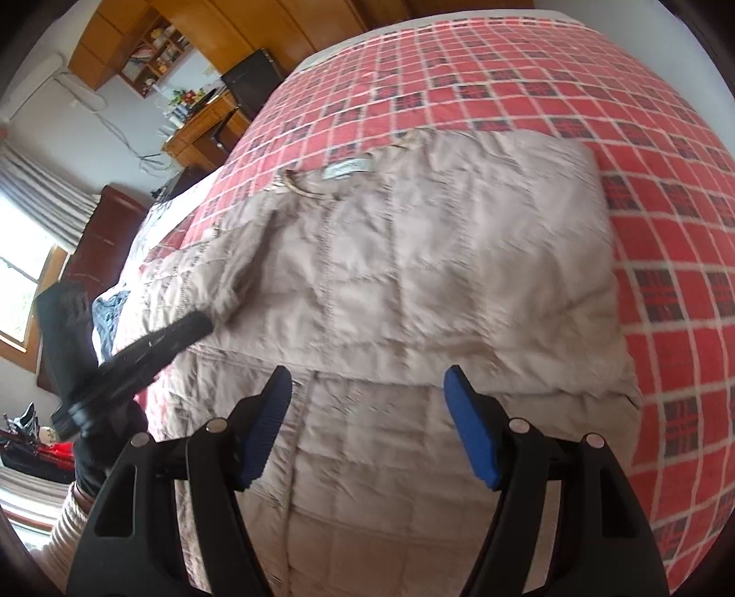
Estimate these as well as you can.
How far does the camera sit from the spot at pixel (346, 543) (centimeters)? 14.3 centimeters.
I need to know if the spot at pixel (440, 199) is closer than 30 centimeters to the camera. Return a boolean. True
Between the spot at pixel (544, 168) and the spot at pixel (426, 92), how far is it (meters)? 0.256 meters.
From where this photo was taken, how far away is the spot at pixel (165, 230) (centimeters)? 144.4 centimeters.
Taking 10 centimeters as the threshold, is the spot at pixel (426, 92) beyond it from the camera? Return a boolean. True
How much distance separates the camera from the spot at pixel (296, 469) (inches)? 7.1 inches.
